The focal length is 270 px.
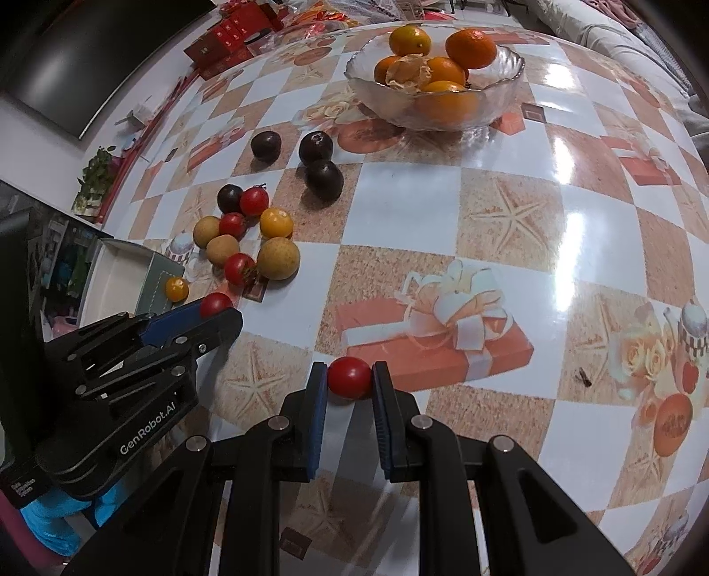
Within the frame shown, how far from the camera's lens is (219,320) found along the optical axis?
15.0 cm

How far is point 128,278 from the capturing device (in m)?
0.246

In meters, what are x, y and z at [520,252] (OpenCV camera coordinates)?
(0.092, -0.027, 0.123)

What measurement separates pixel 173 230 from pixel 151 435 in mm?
230

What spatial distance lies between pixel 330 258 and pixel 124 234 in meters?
0.353

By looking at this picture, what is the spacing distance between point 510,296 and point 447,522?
113mm

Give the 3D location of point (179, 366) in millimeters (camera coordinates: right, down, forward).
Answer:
(-75, 28, 102)

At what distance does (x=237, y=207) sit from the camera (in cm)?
18.5

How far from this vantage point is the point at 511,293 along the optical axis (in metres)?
0.120

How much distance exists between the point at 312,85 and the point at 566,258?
0.928 feet

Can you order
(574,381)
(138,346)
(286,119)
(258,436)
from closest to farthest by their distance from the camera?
(258,436)
(574,381)
(138,346)
(286,119)

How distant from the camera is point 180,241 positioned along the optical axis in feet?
0.732

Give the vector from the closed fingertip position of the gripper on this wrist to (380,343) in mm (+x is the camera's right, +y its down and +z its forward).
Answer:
(16, -16, 8)

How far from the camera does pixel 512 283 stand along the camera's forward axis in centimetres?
12.1

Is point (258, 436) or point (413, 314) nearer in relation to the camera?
point (258, 436)

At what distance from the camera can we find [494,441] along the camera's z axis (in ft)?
0.204

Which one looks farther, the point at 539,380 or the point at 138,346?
the point at 138,346

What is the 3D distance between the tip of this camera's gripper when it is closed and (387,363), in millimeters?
20

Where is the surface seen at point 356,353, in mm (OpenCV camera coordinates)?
(4, 26, 141)

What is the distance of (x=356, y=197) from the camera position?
16.5cm

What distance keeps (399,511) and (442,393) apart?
0.069 metres

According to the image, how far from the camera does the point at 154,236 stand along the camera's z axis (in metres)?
0.248

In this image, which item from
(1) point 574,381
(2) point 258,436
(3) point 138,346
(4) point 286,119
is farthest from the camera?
(4) point 286,119

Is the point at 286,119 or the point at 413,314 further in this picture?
the point at 286,119

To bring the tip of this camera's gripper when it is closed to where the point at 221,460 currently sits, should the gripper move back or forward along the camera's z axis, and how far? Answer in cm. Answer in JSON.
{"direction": "back", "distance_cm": 6.9}

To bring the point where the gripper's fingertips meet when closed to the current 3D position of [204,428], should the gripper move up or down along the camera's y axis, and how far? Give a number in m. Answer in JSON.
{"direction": "down", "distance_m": 0.054}
